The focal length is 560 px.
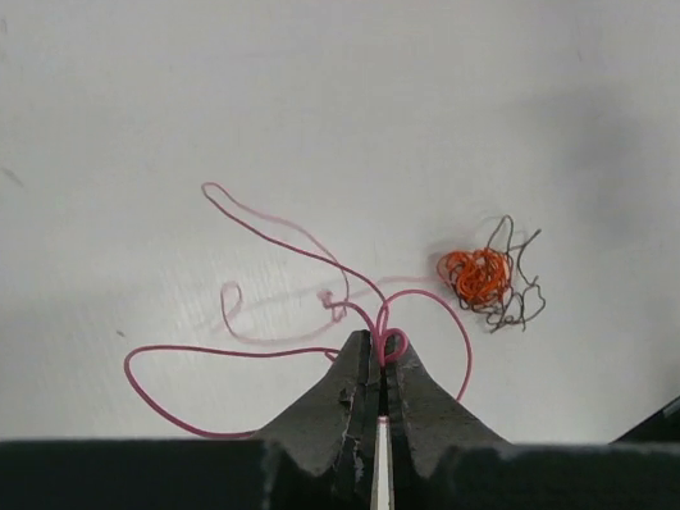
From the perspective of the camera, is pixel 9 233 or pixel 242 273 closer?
pixel 9 233

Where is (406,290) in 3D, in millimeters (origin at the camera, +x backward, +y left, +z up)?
(-476, -58, -31)

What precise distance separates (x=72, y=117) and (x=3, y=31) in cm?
6.2

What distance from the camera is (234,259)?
0.417 meters

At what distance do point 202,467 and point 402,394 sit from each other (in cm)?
6.7

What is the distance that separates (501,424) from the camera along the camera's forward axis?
1.673ft

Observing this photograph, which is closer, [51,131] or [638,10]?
[51,131]

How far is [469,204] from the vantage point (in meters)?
0.511

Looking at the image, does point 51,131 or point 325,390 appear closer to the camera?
point 325,390

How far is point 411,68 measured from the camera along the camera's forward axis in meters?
0.494

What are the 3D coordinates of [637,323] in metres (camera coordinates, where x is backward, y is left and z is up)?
(-0.602, -0.340, -0.078)

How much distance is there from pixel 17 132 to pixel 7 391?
16.0 cm

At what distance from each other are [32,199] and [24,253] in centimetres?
3.4

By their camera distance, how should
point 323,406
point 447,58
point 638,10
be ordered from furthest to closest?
point 638,10
point 447,58
point 323,406

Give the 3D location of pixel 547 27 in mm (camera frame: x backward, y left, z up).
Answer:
(-568, -217, 237)

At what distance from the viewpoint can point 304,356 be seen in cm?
43.4

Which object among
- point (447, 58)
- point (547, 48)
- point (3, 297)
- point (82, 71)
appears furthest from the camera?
point (547, 48)

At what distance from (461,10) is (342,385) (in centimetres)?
50.4

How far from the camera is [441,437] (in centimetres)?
7.6

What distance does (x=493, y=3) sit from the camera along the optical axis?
1.768ft

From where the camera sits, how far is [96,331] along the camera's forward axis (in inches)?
14.81

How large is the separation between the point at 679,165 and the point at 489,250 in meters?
0.340

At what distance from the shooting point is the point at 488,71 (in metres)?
0.532
